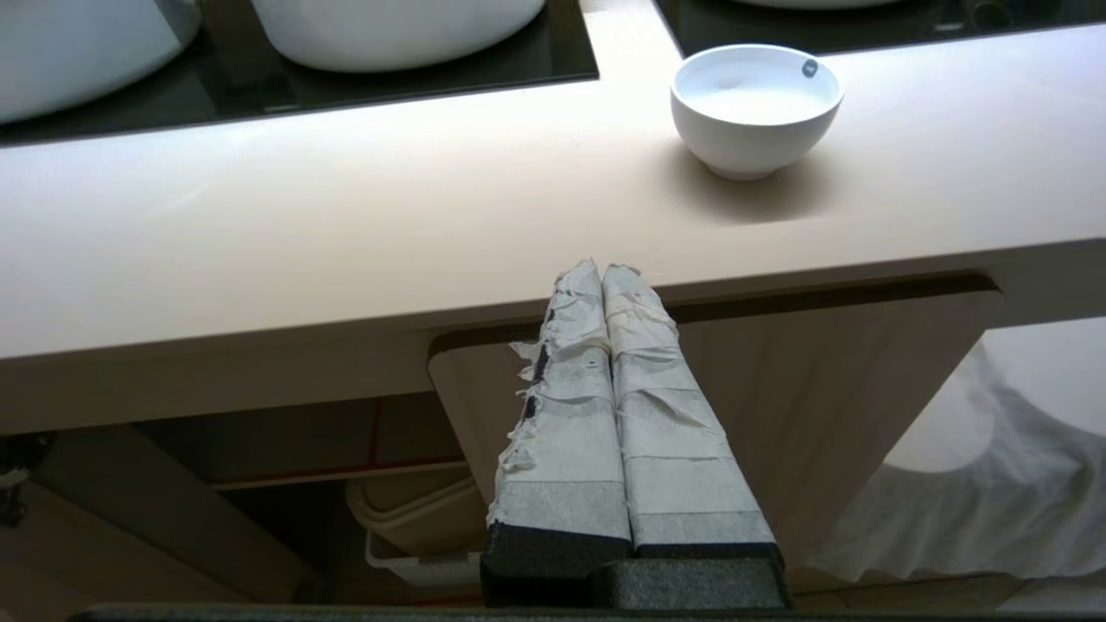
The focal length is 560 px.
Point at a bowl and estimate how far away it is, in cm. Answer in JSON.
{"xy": [758, 93], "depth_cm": 42.5}
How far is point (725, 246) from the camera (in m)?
0.364
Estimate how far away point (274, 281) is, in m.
0.377
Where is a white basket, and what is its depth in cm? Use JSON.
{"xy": [447, 571], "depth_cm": 91.6}
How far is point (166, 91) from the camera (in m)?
0.574
